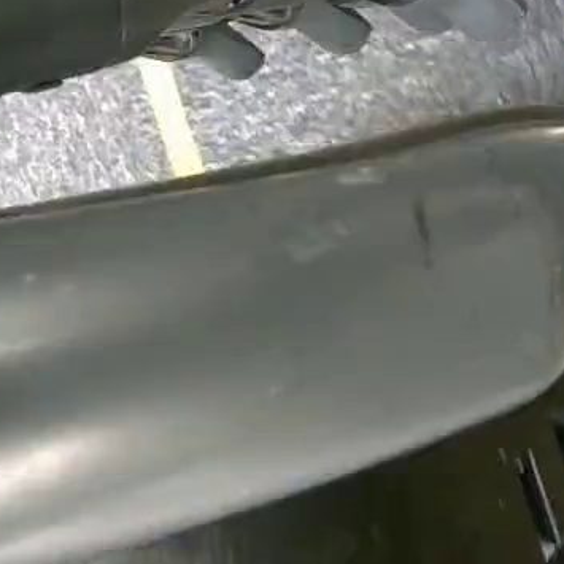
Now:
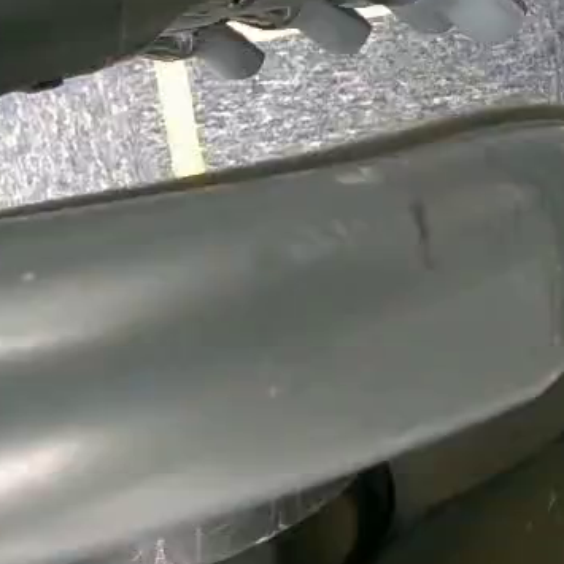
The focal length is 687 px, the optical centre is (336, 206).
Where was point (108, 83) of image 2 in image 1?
[95, 83]
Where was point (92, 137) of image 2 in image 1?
[88, 138]
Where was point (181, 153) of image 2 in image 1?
[174, 138]
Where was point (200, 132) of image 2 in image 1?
[188, 114]
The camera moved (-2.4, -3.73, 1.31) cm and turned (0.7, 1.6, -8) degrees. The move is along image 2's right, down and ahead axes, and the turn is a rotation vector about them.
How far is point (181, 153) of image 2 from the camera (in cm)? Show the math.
In image 1: (174, 138)
Lens distortion: small
With the camera's turn undone = (174, 138) rotated by (-0.7, -1.6, 8) degrees = (164, 123)
Disparity in y = 123 - 153 = -30 px
Pixels from centre = 123 - 206 = -83 px
Depth = (focal length * move down - pixels from centre * move ahead) / disparity = (687 * (-3.73) - (-83) * 1.31) / (-30) = (-2562.51 - (-108.73)) / (-30) = -2453.78 / (-30) = 81.8 cm
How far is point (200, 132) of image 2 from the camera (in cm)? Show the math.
In image 1: (188, 114)
Lens distortion: small
With the camera's turn undone = (188, 114) rotated by (-0.7, -1.6, 8) degrees = (182, 101)
Disparity in y = 101 - 132 = -31 px
Pixels from centre = 101 - 206 = -105 px
Depth = (focal length * move down - pixels from centre * move ahead) / disparity = (687 * (-3.73) - (-105) * 1.31) / (-31) = (-2562.51 - (-137.55)) / (-31) = -2424.96 / (-31) = 78.2 cm
